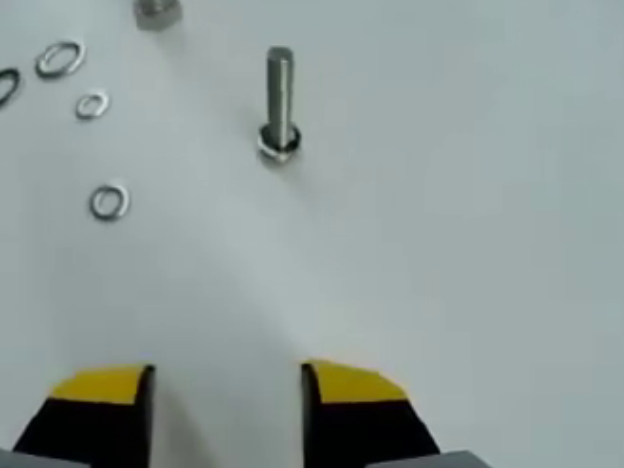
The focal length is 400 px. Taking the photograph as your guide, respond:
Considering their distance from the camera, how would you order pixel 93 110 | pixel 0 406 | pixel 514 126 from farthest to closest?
1. pixel 514 126
2. pixel 93 110
3. pixel 0 406

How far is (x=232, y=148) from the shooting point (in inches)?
7.09

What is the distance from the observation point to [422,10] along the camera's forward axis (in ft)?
0.771

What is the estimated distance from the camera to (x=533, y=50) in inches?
9.28

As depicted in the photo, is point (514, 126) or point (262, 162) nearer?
point (262, 162)

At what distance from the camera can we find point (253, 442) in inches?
5.34

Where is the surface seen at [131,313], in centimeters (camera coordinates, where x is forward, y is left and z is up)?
(14.8, 7.0, -3.4)

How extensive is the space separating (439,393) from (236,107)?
161 mm

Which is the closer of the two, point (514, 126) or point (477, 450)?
point (477, 450)

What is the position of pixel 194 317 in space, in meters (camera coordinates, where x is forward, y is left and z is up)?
(0.150, 0.045, -0.033)

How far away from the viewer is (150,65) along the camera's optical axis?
0.644ft

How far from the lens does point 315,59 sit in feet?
0.677

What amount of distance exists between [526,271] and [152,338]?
16.8 centimetres

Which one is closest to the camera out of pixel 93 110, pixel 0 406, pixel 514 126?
pixel 0 406

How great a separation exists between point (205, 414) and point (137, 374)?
53mm

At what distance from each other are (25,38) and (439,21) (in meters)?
0.285

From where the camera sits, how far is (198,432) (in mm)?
134

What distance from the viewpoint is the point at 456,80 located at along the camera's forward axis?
0.212 meters

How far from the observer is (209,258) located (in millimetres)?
160

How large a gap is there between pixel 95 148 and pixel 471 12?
0.264m

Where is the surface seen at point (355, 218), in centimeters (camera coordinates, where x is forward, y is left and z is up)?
(17.3, -1.9, 0.6)

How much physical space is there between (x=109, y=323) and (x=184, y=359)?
3.5 centimetres

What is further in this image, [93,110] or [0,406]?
[93,110]
